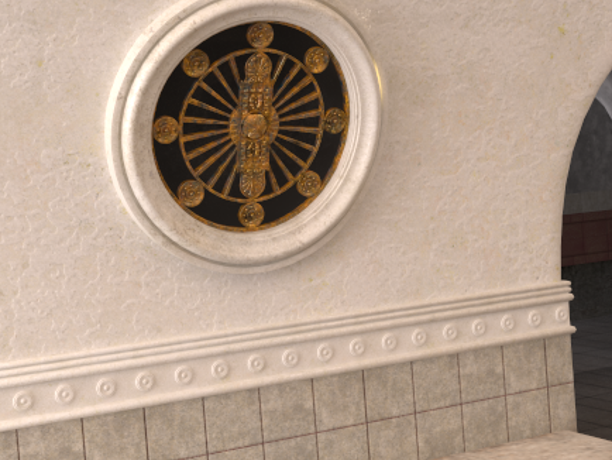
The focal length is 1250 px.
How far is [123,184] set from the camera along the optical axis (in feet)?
16.3

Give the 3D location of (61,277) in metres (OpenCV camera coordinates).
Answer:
(-0.94, 0.18, 4.99)

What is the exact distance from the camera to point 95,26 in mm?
4748

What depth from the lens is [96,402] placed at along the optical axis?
5.08m

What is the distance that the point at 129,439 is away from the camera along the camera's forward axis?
16.9 feet

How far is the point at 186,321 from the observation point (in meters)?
5.23

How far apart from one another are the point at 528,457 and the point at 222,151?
195 centimetres

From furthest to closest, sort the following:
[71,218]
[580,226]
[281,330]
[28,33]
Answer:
[580,226], [281,330], [71,218], [28,33]

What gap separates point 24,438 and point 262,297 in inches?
43.5

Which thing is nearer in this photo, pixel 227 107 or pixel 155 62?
pixel 155 62

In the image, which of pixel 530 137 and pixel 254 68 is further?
pixel 530 137

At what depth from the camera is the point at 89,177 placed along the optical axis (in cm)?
496

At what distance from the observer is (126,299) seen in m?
5.11

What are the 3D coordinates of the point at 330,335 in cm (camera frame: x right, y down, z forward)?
(11, 46, 549)

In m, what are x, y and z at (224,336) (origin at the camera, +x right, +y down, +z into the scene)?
(-0.33, 0.44, 5.30)

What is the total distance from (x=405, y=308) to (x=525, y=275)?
2.25 ft

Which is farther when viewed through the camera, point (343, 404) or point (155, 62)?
point (343, 404)

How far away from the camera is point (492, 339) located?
587 cm

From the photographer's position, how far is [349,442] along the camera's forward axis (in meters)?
5.56

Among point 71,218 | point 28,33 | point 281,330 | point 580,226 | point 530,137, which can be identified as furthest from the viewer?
point 580,226

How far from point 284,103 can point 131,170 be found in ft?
3.22

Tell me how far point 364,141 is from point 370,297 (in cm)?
72

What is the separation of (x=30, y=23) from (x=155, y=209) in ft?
2.82
